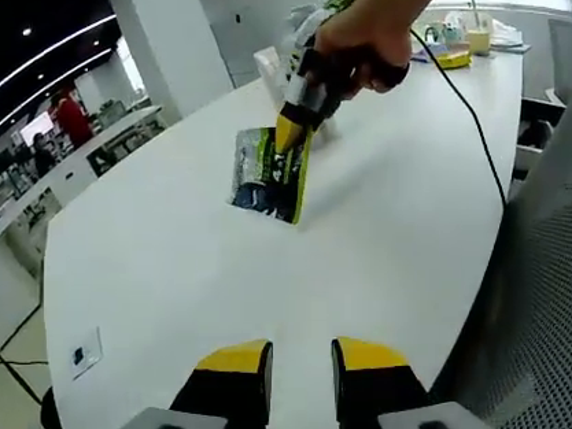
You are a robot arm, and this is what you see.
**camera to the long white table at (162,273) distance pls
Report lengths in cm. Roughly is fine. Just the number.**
35

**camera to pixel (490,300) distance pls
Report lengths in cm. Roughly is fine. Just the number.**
18

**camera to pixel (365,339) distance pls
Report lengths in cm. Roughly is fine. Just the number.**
20

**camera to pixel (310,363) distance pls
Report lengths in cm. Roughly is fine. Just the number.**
20

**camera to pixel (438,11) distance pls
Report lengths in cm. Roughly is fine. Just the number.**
164

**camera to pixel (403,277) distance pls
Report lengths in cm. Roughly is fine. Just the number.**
23

